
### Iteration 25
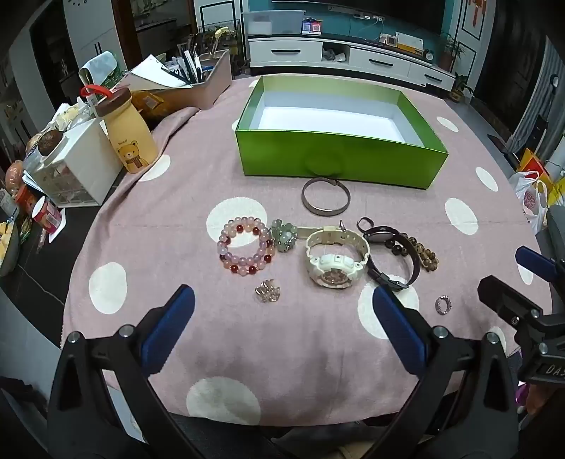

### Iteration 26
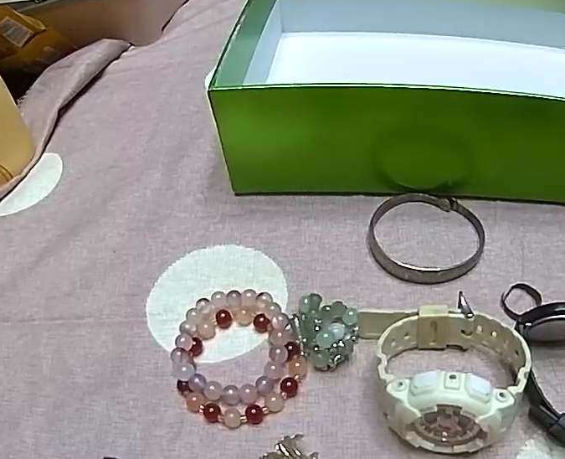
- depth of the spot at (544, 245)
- 0.251m.
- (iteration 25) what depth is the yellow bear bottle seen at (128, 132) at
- 0.248m.
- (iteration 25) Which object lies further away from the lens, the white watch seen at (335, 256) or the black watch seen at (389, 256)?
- The black watch.
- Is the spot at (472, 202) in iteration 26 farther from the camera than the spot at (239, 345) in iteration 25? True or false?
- True.
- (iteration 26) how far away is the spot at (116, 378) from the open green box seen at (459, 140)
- 0.206m.
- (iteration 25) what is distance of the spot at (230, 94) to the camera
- 0.440m.
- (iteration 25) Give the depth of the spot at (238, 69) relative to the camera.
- 1.553m.
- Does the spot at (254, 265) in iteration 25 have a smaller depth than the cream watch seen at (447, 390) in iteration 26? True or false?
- False.
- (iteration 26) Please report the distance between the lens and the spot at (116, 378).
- 0.230m.
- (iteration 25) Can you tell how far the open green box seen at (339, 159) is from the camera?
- 0.250m.
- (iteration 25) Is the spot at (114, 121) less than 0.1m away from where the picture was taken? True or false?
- False.
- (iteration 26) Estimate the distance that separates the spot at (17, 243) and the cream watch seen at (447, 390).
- 0.269m.
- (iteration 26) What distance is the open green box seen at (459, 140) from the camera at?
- 0.249m.
